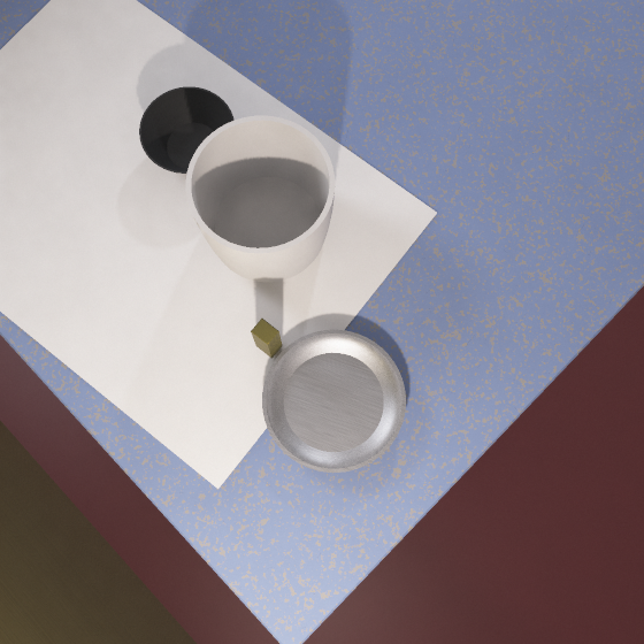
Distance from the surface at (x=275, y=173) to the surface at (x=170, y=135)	12 cm
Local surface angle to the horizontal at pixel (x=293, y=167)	85 deg
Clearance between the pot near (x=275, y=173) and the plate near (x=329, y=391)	6 cm
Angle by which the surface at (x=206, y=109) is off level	61 deg
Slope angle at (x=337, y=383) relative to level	0 deg
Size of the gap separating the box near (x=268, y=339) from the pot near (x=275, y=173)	5 cm
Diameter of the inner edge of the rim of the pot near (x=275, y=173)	12 cm
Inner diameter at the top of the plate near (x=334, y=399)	13 cm
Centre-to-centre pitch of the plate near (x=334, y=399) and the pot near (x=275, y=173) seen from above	19 cm
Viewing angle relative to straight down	14 deg
